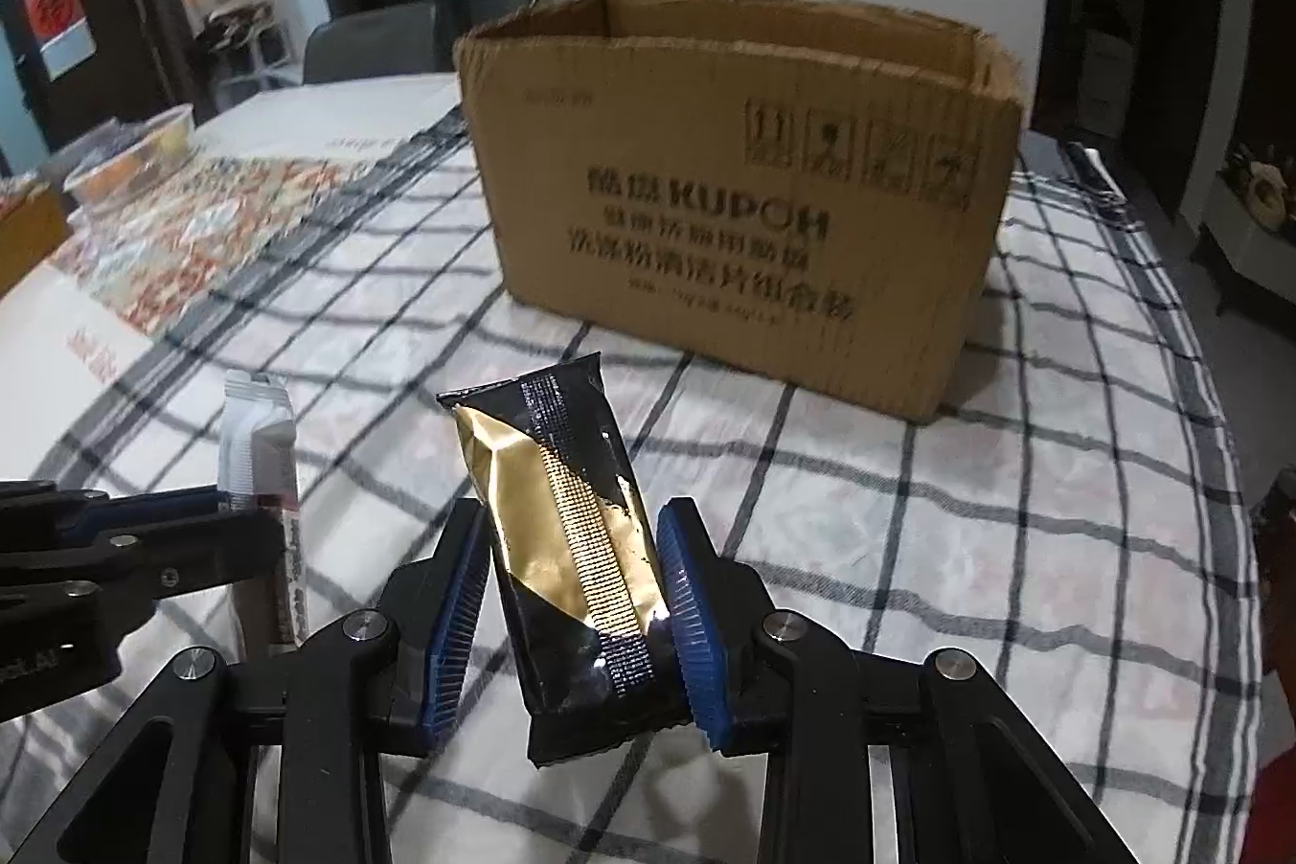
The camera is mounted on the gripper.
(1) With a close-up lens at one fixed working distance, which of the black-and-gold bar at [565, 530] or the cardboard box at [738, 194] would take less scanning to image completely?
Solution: the black-and-gold bar
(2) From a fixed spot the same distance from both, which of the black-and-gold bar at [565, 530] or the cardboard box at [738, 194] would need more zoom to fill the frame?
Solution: the black-and-gold bar
